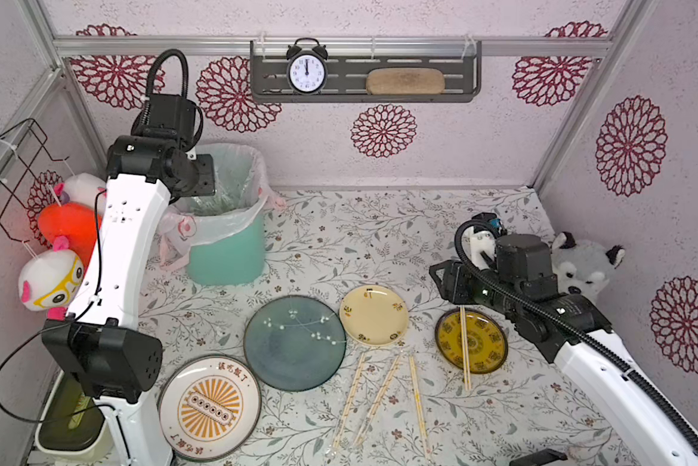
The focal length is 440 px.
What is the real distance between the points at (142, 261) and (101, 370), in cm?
13.2
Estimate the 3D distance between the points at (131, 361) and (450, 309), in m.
0.731
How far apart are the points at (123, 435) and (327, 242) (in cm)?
66.5
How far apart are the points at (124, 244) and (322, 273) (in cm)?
62.0
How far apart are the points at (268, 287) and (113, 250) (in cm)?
56.9
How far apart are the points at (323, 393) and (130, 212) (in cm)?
55.7
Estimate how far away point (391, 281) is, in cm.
104.9
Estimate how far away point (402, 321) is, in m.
0.966
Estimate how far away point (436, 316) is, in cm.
98.7
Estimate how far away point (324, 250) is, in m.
1.110
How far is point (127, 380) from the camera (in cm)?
49.7
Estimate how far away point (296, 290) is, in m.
1.037
